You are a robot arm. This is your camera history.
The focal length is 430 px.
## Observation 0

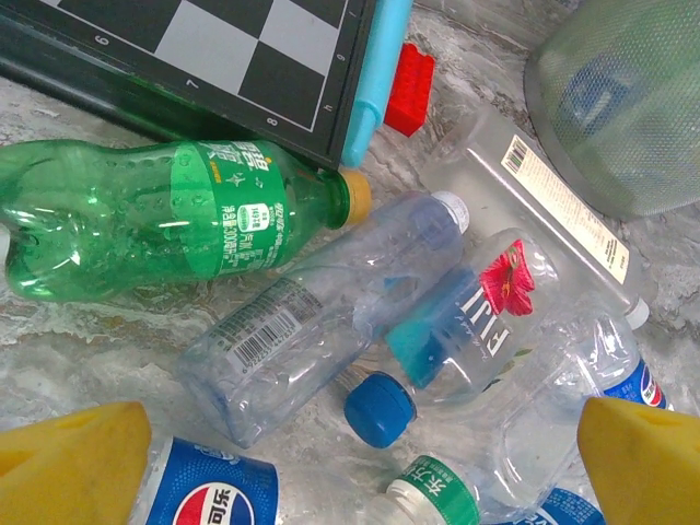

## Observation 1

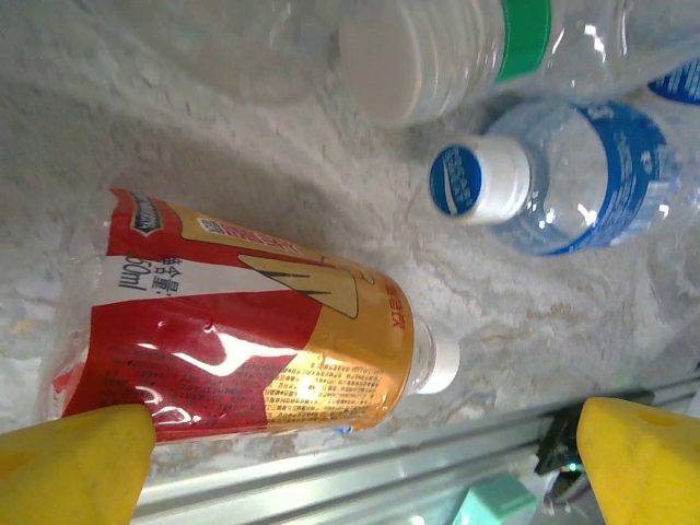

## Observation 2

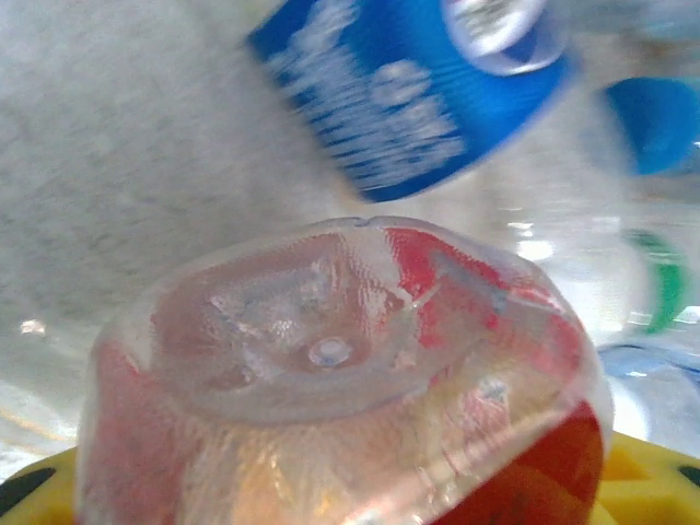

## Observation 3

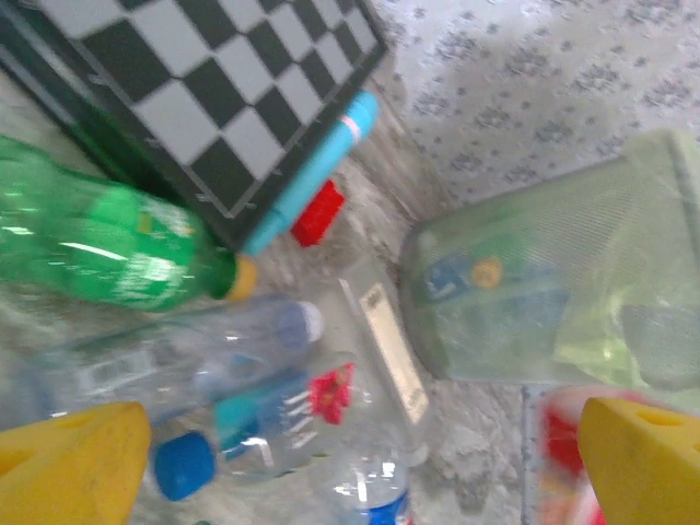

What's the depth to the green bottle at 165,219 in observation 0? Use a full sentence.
The estimated depth of the green bottle at 165,219 in observation 0 from the camera is 16 centimeters.

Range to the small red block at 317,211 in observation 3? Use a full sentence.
The small red block at 317,211 in observation 3 appears at a camera distance of 38 centimeters.

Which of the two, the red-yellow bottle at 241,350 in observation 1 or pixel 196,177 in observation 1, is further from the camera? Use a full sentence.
In terms of distance to the camera, between the red-yellow bottle at 241,350 in observation 1 and pixel 196,177 in observation 1 the larger belongs to pixel 196,177 in observation 1.

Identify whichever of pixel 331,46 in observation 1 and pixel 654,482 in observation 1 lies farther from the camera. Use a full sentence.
Of pixel 331,46 in observation 1 and pixel 654,482 in observation 1, the camera is farther from pixel 331,46 in observation 1.

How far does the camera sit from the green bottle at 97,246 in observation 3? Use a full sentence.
In camera coordinates, the green bottle at 97,246 in observation 3 has a depth of 19 centimeters.

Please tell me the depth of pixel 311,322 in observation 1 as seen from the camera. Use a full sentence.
The range from the camera to pixel 311,322 in observation 1 is 11 centimeters.

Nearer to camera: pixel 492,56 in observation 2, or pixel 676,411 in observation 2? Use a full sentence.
Of pixel 492,56 in observation 2 and pixel 676,411 in observation 2, the shallower in depth is pixel 492,56 in observation 2.

